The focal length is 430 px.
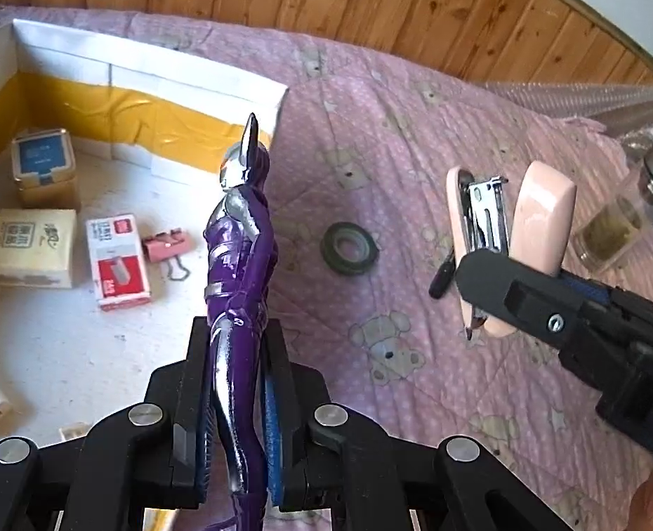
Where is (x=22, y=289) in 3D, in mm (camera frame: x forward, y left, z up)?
(245, 205, -21)

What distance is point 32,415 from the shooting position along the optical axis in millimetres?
209

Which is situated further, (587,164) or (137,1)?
(587,164)

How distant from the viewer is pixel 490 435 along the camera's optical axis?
12.68 inches

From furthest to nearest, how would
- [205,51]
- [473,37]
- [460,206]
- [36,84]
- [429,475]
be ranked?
1. [473,37]
2. [205,51]
3. [36,84]
4. [460,206]
5. [429,475]

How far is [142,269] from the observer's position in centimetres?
27.4

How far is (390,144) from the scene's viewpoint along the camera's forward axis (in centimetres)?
47.4

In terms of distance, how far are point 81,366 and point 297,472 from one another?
0.730 ft

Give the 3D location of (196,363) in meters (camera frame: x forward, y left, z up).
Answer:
(0.093, 0.028, -0.022)

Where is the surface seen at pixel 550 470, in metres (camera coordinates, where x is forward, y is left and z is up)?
(0.322, -0.210, -0.184)

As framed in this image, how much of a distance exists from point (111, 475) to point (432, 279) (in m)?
0.351

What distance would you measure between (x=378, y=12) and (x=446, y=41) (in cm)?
12.4

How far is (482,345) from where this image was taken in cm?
36.6

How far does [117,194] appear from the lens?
31.4 cm

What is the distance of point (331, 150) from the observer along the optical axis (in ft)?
1.416

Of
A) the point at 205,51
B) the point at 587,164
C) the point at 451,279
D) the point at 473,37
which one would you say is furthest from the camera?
the point at 587,164

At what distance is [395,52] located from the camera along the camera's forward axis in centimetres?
59.7

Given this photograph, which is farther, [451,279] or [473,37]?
[473,37]

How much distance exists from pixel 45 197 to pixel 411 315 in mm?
298

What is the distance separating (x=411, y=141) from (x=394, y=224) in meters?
0.144

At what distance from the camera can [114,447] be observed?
67mm

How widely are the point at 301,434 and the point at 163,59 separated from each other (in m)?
0.259

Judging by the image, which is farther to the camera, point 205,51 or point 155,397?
point 205,51
